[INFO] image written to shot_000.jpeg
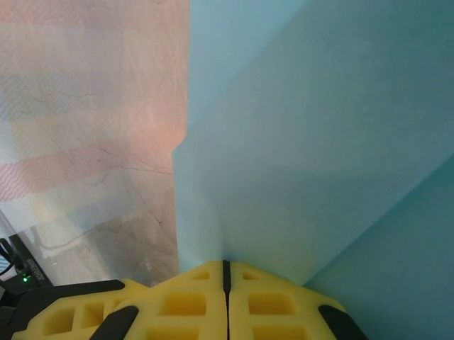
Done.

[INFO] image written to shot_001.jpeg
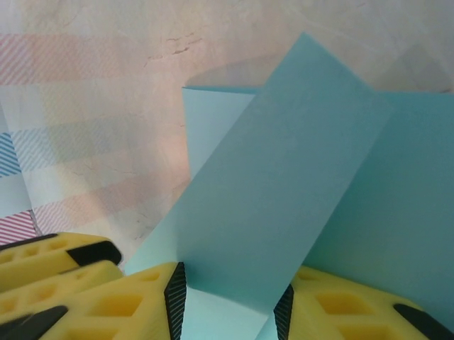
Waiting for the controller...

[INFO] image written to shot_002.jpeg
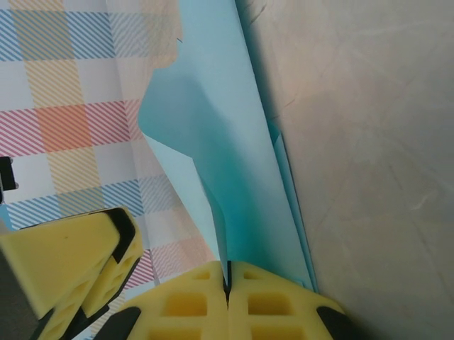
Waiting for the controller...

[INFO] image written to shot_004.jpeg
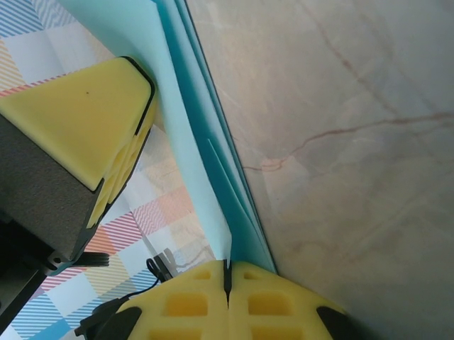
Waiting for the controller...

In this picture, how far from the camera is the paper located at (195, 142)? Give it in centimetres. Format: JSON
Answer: {"value_cm": 8.5}
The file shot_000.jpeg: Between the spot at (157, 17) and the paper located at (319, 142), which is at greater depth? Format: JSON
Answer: {"value": "spot at (157, 17)"}
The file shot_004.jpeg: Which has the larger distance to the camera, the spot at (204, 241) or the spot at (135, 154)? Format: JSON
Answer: {"value": "spot at (204, 241)"}
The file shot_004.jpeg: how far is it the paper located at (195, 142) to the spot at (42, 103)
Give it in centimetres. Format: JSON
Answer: {"value_cm": 4.4}
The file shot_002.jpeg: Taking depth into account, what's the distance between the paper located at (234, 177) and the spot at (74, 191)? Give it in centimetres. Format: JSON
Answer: {"value_cm": 57.6}
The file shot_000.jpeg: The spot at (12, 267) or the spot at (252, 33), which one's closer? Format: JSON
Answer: {"value": "spot at (252, 33)"}
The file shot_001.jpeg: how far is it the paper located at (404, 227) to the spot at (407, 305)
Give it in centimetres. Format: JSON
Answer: {"value_cm": 1.7}
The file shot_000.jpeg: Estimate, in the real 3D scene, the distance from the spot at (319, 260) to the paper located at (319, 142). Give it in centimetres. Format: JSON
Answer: {"value_cm": 3.0}
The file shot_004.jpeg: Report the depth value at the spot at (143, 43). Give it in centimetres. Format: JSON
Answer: {"value_cm": 8.7}
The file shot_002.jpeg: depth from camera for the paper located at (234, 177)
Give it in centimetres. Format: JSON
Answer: {"value_cm": 8.9}
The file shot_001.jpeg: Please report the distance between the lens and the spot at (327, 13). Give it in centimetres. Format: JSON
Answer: {"value_cm": 6.1}
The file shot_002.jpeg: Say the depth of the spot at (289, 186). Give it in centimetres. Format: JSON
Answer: {"value_cm": 7.2}
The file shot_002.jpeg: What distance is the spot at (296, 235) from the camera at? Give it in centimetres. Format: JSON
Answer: {"value_cm": 7.3}
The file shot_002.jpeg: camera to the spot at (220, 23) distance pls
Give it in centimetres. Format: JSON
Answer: {"value_cm": 8.2}
